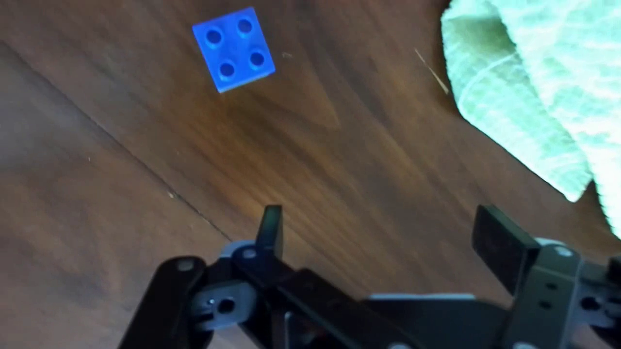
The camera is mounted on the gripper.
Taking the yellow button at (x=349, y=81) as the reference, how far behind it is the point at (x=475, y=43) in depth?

I can't spot any yellow button.

Give the pixel coordinates of a stud-topped block.

(x=234, y=50)

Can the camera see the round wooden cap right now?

no

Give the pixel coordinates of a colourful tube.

The camera can't see the colourful tube from here.

